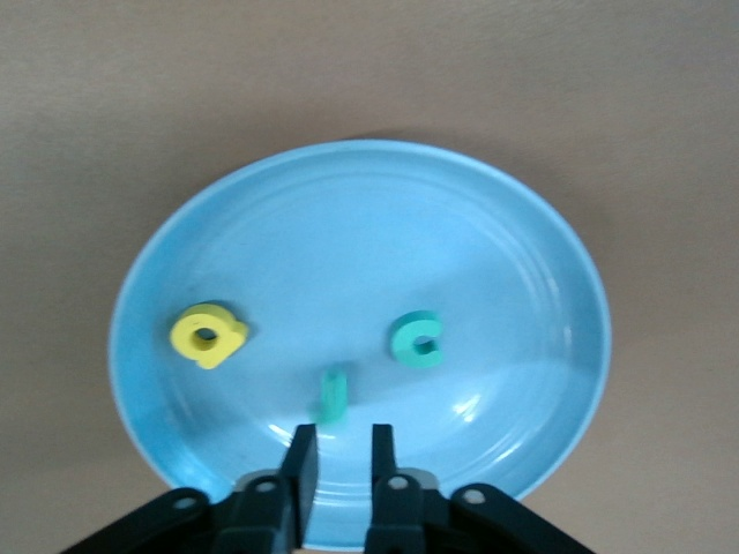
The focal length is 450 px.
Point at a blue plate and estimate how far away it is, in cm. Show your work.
Pixel: (346, 208)
Edge pixels: (122, 415), (592, 264)
Size in pixels = sqrt((592 - 122)^2 + (415 - 264)^2) = 494 px
Real size ≈ 18.8 cm
Depth = focal length * real size / size in pixels = 450 * 18.8 / 494 = 17.1 cm
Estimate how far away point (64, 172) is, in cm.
15.8
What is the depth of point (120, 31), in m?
0.141
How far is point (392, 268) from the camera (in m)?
0.178
